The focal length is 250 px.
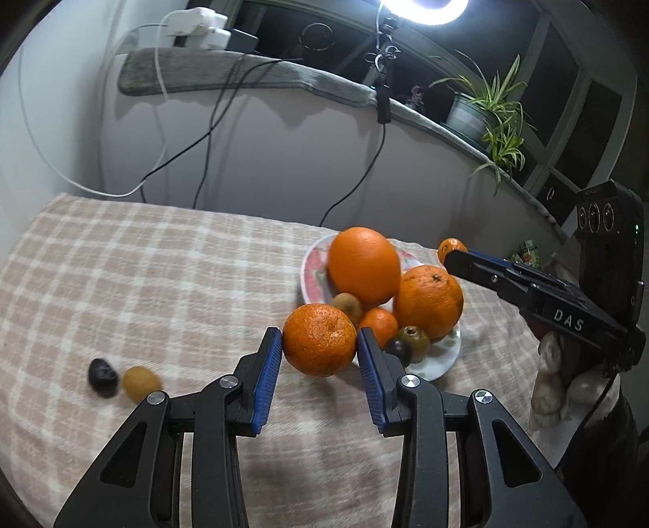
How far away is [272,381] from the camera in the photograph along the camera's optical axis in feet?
0.309

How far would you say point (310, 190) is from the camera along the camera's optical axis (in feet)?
1.510

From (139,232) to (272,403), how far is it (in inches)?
8.55

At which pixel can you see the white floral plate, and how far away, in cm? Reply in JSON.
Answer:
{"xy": [440, 362], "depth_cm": 19.9}

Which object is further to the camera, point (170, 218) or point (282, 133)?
point (282, 133)

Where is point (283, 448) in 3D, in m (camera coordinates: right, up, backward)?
(-0.024, -0.119, -0.134)

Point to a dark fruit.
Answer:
[102, 377]

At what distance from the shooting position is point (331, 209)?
0.502 metres

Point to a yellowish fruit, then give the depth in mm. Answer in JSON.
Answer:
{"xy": [140, 383], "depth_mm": 115}

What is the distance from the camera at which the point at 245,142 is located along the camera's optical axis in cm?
37.0

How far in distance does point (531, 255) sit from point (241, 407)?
0.963m

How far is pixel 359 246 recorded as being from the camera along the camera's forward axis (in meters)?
0.214

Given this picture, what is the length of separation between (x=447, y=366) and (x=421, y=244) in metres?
0.478

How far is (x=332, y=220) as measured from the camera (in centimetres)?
52.1

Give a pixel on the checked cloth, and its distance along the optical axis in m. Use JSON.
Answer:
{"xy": [142, 284], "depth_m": 0.180}

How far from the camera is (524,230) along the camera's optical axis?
0.643m

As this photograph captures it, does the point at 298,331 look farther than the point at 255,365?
Yes

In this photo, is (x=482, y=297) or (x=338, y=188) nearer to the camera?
(x=482, y=297)

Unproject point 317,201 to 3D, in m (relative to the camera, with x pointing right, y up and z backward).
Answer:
(-0.004, 0.135, -0.482)

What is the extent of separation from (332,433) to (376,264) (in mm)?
142

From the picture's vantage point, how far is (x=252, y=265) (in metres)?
0.244

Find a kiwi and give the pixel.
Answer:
[348, 306]

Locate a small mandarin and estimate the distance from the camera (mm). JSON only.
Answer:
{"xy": [379, 325], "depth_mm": 193}
